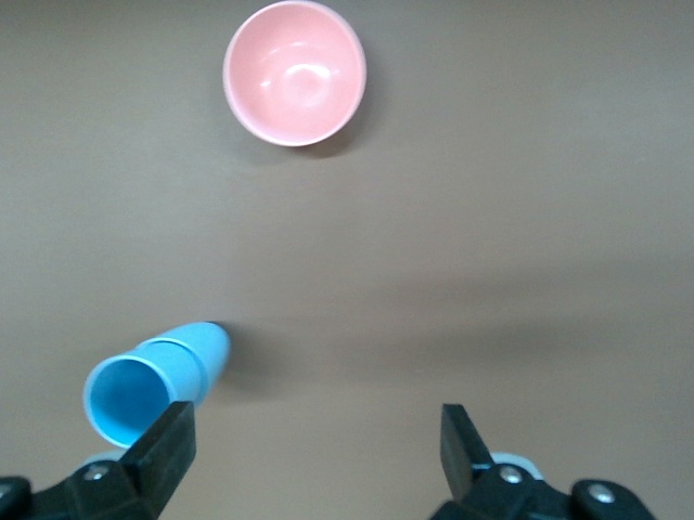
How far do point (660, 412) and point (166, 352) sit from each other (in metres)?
0.548

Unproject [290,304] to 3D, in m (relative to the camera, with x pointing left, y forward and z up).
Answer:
(0.069, 0.488, -0.050)

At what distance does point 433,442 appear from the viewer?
50.3 centimetres

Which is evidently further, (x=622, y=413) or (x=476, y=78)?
(x=622, y=413)

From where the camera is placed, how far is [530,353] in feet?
1.588

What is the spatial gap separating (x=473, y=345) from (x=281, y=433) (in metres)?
0.254

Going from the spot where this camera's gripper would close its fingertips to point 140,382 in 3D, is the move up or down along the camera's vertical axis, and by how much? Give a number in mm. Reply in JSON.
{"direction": "down", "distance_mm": 54}

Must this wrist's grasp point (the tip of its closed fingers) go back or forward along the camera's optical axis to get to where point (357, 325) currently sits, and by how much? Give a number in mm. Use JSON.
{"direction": "forward", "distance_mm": 324}

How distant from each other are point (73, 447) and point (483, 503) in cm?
59.7

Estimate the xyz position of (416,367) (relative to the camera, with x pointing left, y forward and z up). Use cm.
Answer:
(-7.9, 49.2, -12.4)

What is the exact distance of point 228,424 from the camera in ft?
1.670

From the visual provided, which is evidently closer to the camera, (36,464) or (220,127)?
(220,127)

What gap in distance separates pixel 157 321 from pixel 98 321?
0.074 m

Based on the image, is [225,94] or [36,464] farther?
[36,464]

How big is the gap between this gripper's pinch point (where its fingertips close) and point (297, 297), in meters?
0.327

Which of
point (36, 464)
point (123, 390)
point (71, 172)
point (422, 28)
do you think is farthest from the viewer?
point (36, 464)

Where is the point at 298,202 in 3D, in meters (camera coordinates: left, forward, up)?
(0.057, 0.472, 0.067)

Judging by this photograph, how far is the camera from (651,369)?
1.579 feet

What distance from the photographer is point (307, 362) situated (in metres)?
0.496

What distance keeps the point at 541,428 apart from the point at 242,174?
1.503 feet

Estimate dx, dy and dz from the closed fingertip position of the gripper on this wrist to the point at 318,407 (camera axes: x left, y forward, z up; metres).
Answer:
(0.027, 0.339, -0.116)

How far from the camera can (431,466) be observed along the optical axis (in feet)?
1.663

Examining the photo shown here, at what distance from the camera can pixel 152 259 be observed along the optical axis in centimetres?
48.7

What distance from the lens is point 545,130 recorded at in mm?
452

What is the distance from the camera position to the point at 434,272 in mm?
477

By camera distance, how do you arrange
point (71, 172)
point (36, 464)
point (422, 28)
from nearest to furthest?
point (422, 28), point (71, 172), point (36, 464)

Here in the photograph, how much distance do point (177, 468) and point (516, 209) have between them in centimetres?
42.7
